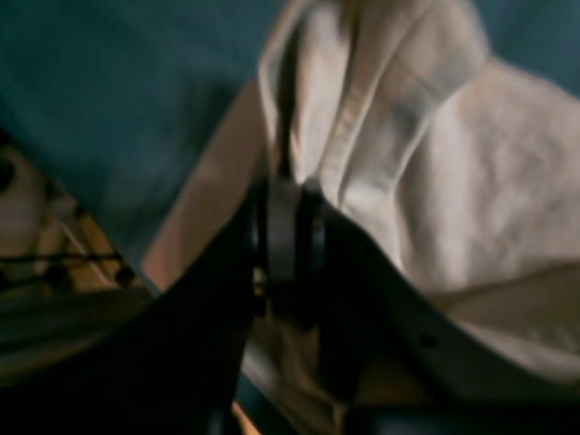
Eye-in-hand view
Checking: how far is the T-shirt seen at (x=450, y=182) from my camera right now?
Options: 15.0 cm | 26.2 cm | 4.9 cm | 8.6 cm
15.0 cm
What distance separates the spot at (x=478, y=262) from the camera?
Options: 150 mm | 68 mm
150 mm
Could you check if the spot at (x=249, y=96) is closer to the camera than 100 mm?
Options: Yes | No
No
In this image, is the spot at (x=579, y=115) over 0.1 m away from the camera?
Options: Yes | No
Yes
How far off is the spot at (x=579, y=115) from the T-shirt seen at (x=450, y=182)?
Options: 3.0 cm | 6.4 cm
6.4 cm
